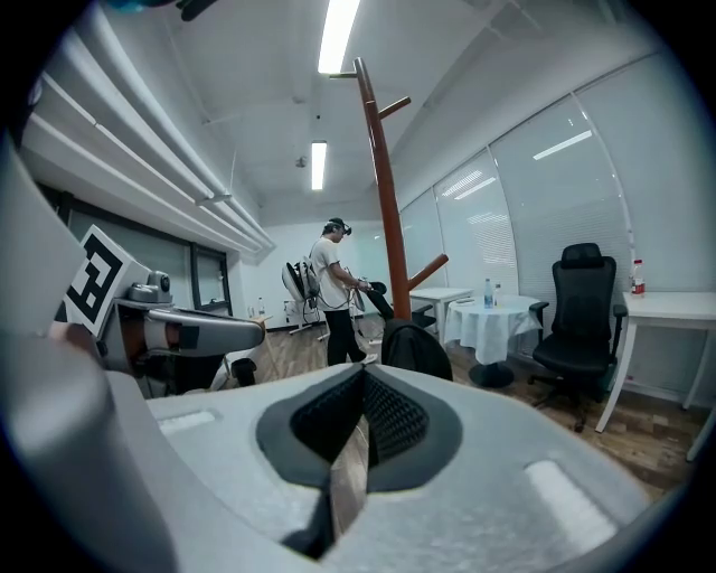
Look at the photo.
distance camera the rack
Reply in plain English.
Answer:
From where the picture was taken, the rack is about 1.0 feet away.
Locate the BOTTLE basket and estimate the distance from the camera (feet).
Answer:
No BOTTLE basket in view, so I can't say.
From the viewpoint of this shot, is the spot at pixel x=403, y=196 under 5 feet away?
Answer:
No.
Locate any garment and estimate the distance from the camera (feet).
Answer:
x=414, y=349, 0.7 feet
